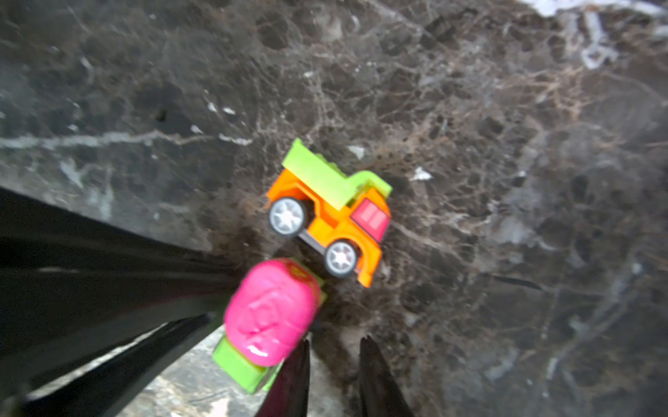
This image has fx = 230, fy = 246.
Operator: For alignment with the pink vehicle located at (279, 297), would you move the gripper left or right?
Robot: left
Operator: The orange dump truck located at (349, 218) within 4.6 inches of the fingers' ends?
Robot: yes
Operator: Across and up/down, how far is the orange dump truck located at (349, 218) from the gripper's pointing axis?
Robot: right 0.2 inches and up 2.0 inches
